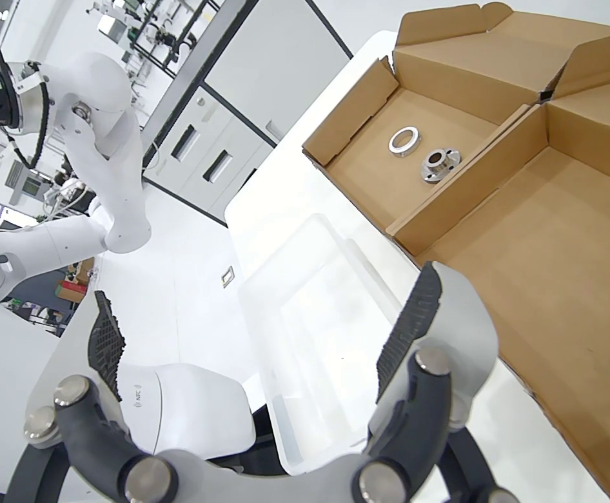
The flanged hub at pixel (437, 164) — depth?
Options: 46.8 cm | 67.9 cm | 32.3 cm
46.8 cm
The point at (332, 255) — depth?
Options: 201.0 cm | 54.8 cm | 84.5 cm | 130.3 cm
54.8 cm
Give me the range from the camera to the point at (267, 81).
Options: 147.8 cm | 101.0 cm
101.0 cm
